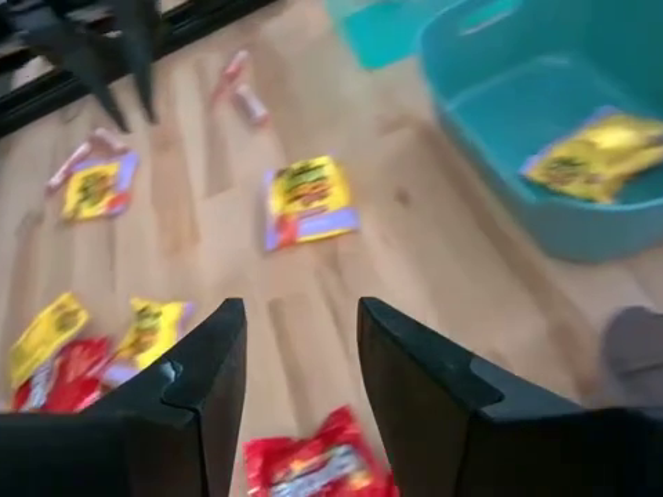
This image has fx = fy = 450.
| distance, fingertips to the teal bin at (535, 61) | 0.367 metres |
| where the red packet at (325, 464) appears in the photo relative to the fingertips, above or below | below |
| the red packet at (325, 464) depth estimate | 0.250 metres |
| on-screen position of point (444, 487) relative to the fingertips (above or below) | below |
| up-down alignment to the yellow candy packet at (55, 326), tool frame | 0.142 metres down |
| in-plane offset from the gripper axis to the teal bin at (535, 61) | 0.205 metres right / 0.070 metres up |
